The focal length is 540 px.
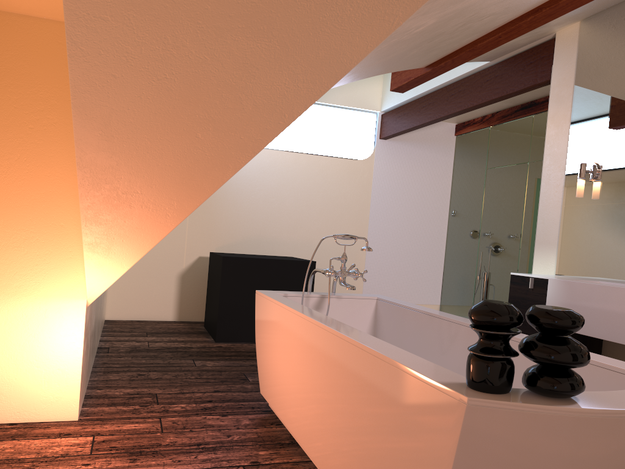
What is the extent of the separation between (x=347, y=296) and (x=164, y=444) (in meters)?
1.30

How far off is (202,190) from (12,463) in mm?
1370

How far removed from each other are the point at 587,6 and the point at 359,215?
3577 mm

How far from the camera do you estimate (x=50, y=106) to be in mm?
2546

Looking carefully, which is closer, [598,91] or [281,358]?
[281,358]

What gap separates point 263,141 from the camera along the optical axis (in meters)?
1.67

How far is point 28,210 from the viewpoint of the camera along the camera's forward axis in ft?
8.30

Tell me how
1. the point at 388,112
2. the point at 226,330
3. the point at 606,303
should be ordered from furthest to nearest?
the point at 388,112
the point at 226,330
the point at 606,303

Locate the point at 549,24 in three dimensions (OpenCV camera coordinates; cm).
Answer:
(143, -140, 327)

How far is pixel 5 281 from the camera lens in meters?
2.52

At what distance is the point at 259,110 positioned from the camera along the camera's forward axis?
60.9 inches

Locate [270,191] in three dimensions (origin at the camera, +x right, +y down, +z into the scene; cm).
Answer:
(-46, -72, 598)

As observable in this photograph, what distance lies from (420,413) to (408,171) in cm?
541

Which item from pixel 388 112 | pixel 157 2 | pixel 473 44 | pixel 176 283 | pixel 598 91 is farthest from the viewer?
pixel 388 112

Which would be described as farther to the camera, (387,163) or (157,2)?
(387,163)

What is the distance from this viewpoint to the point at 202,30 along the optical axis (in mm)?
1290

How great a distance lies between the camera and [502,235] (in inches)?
225

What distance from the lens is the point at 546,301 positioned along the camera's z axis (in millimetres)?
3019

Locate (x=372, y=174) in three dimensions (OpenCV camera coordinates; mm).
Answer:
(700, -962, 6363)

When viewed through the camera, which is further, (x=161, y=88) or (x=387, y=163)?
(x=387, y=163)

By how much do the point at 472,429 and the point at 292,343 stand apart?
4.25ft

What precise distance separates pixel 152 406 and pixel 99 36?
219 centimetres

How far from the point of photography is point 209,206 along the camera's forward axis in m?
5.77
